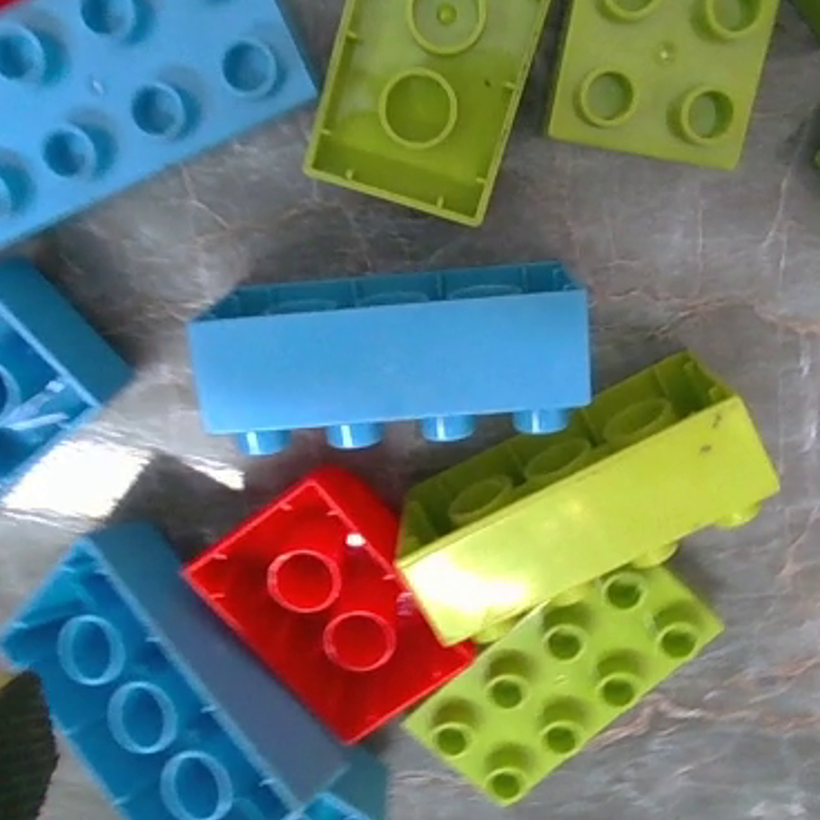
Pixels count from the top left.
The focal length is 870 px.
Considering only the image's vertical axis, the way the yellow-green brick near <587, 493> lies from the studded green brick near <564, 682> is up.
The sideways direction that takes the gripper away from the yellow-green brick near <587, 493> is left.
From the camera's view, relative to the yellow-green brick near <587, 493>, the red brick near <319, 604> is on the left.
From the camera's view, relative to the studded green brick near <564, 682>, the red brick near <319, 604> is on the left.
